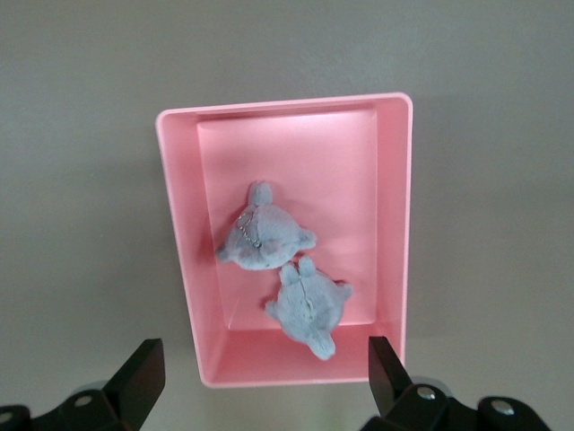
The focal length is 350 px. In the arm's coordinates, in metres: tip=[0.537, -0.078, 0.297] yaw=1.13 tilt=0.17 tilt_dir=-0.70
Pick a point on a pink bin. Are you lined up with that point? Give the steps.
Pink bin: pixel (179, 233)
Spot straight below the gripper: (288, 199)
Offset right in the image ≈ -0.112 m
Offset up in the image ≈ -0.016 m
Image right, in the arm's axes = (cos(yaw), sin(yaw)) = (cos(1.13), sin(1.13)) = (0.427, 0.904)
Image up, in the arm's axes = (-sin(yaw), cos(yaw)) = (-0.904, 0.427)
Move = offset right × image right + offset up × image up = -0.112 × (0.427, 0.904) + (-0.016) × (-0.904, 0.427) = (-0.033, -0.108) m
New position = tip + move = (0.537, -0.078) + (-0.033, -0.108) = (0.504, -0.186) m
Length of the move = √((-0.033)² + (-0.108)²) = 0.113 m
Lined up (within 0.02 m)? 0.113 ≥ 0.02, so no
